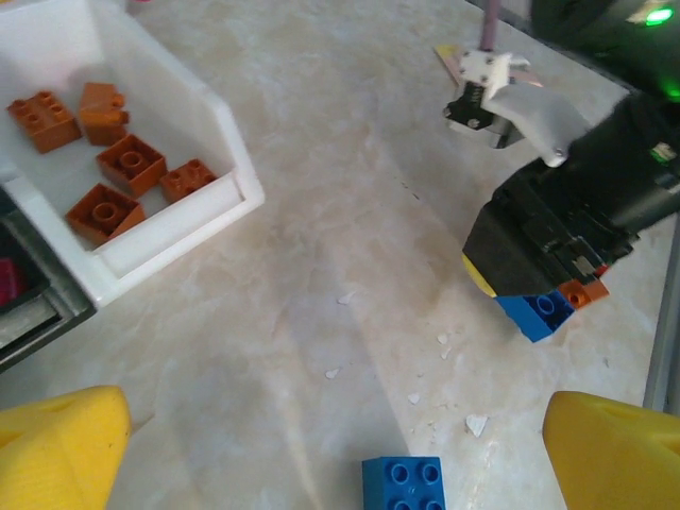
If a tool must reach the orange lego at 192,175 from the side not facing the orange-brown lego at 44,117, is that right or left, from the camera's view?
right
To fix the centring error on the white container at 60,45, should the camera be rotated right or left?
left
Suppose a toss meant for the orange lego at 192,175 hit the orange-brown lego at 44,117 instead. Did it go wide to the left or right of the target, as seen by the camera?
left
